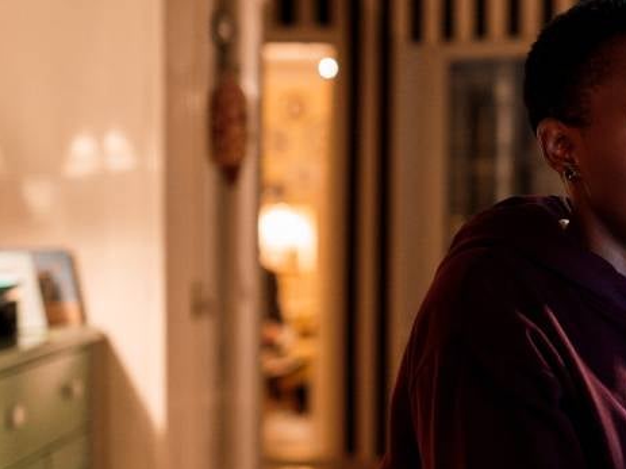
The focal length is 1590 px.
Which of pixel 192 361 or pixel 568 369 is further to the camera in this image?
pixel 192 361

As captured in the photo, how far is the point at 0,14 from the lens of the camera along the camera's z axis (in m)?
3.85

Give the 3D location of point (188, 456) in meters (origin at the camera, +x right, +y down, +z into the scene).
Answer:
(-0.31, 0.56, 4.03)

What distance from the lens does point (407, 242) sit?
7.28m

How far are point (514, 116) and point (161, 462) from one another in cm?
380

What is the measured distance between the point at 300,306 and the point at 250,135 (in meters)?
3.71

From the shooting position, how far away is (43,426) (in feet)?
11.0

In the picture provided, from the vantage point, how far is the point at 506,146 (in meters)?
7.28

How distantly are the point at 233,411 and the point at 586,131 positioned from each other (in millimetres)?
3087

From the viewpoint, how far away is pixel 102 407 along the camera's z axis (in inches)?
151

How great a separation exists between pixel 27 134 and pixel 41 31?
242 millimetres

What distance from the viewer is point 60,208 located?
382 centimetres

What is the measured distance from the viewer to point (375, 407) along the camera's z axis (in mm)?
7258

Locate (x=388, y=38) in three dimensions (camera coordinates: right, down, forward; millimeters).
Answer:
(341, -877, 7158)

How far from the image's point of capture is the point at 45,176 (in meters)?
3.83

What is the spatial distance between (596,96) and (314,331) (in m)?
6.19

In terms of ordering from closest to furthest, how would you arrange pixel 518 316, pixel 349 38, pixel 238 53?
pixel 518 316 < pixel 238 53 < pixel 349 38

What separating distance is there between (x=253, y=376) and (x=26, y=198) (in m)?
1.15

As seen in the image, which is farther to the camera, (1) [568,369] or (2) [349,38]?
(2) [349,38]

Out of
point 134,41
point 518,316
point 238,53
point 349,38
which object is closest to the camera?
point 518,316

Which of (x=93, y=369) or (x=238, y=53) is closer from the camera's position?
(x=93, y=369)

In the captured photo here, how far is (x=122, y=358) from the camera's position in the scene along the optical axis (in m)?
3.81

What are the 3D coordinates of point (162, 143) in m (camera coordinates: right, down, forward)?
(-0.35, -0.21, 3.78)
